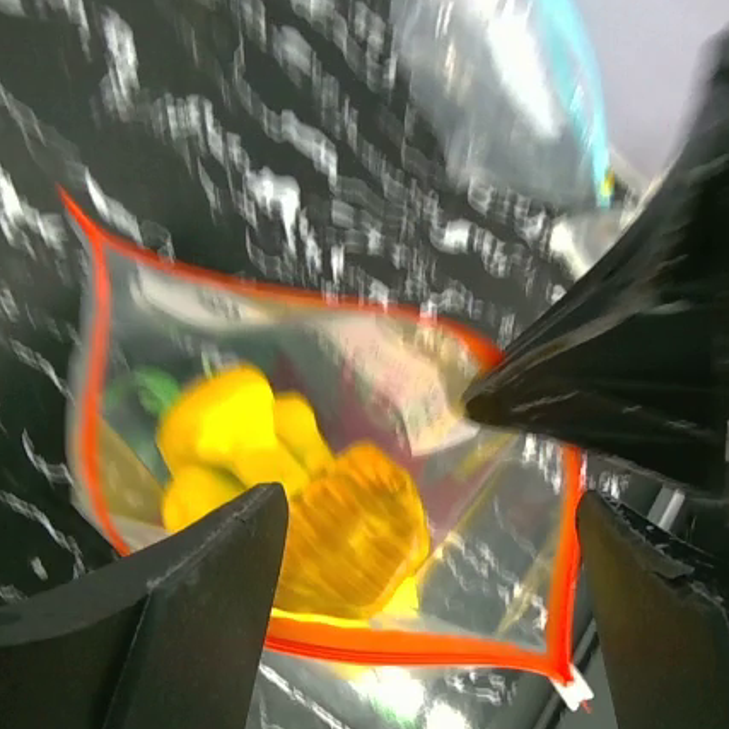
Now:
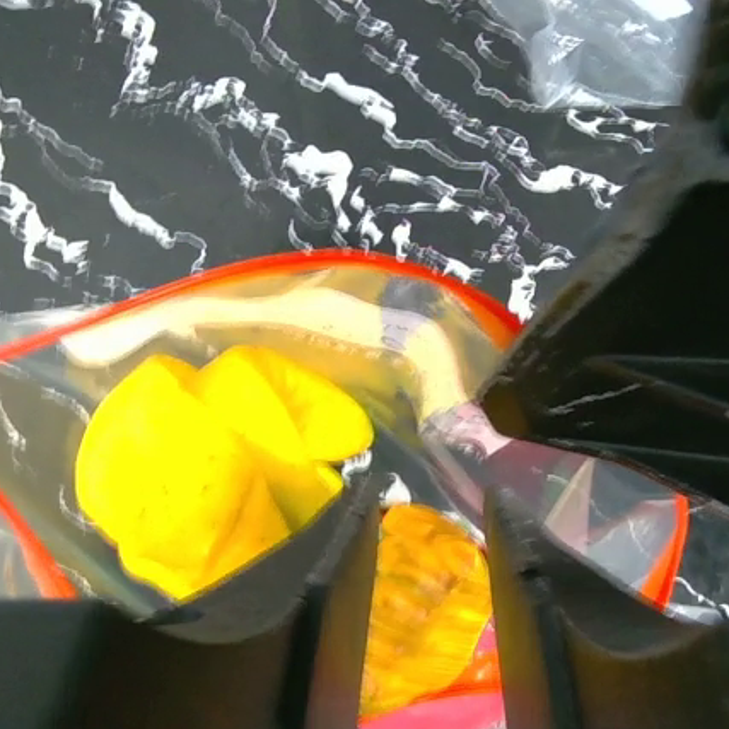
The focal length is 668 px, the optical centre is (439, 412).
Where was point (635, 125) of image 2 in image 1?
[515, 207]
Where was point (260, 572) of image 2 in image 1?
on the gripper
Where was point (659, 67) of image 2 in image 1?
[537, 171]
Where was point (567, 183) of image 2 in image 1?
[464, 246]
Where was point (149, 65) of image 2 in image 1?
[128, 68]
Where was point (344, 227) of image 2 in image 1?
[287, 244]
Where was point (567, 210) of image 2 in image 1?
[461, 264]
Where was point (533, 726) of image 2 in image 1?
on the gripper
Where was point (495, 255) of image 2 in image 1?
[405, 289]
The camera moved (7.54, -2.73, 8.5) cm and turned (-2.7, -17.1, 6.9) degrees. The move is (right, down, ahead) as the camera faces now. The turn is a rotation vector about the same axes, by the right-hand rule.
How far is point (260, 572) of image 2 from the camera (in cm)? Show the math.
Match in image 1: it moves with the camera, so can't triangulate
Estimated depth: about 9.1 cm
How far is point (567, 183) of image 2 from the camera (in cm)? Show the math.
Match in image 1: (464, 246)
Lens distortion: small
Without the rotation = (464, 246) rotated by (2.7, 17.1, -6.9) degrees = (649, 188)
Parallax in x = 649 - 567 = 82 px
Pixels from centre = 649 - 439 = 210 px
Depth = (focal length * move right - pixels from centre * move ahead) / parallax = (668 * 7.54 - 210 * 8.5) / 82 = (5036.72 - 1785) / 82 = 3251.72 / 82 = 39.7 cm
